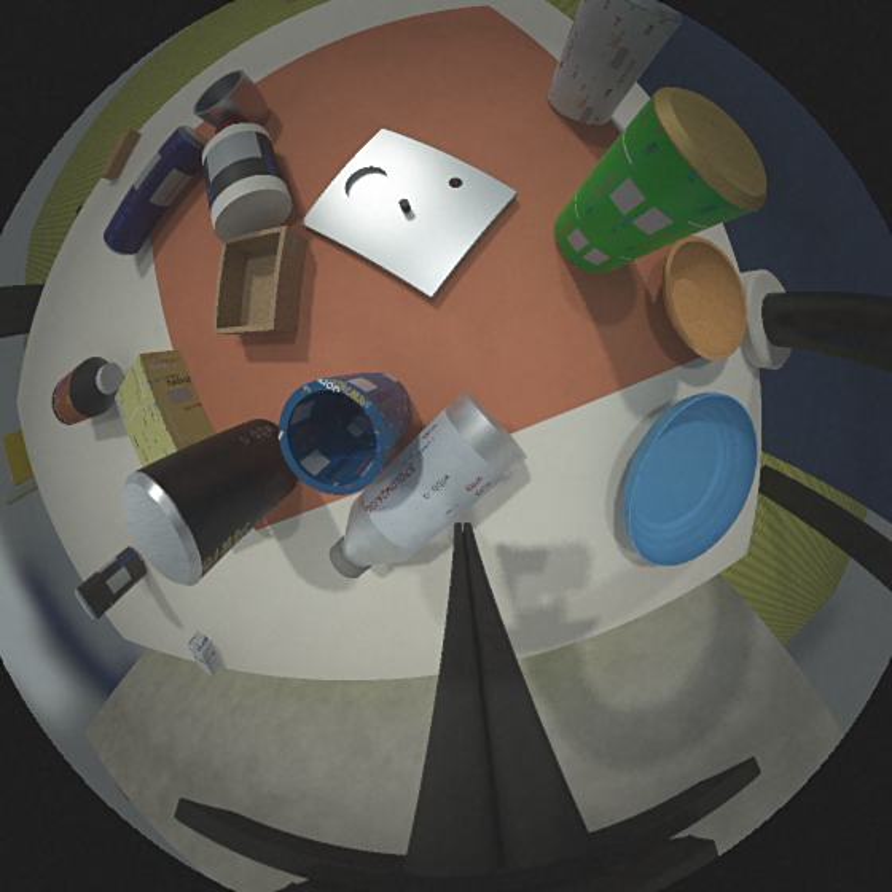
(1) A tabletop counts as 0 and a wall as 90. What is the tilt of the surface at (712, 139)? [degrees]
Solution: About 0 degrees
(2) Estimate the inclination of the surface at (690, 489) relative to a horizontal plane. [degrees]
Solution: About 0 degrees
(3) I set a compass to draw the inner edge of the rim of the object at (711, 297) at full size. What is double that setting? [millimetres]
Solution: About 82 millimetres
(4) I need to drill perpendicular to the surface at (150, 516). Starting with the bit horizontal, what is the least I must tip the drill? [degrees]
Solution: About 90 degrees
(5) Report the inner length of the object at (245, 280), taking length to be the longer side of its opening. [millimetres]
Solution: About 61 millimetres
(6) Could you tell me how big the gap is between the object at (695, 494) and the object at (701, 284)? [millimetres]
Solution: About 22 millimetres
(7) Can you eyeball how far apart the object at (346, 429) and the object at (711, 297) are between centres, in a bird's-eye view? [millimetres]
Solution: About 246 millimetres
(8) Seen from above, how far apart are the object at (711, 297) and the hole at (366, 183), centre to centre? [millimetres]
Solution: About 243 millimetres
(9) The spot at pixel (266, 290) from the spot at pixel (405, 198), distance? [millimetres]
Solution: About 115 millimetres
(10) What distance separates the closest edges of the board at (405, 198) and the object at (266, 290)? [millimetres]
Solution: About 7 millimetres
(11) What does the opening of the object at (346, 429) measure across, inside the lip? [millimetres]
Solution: About 42 millimetres
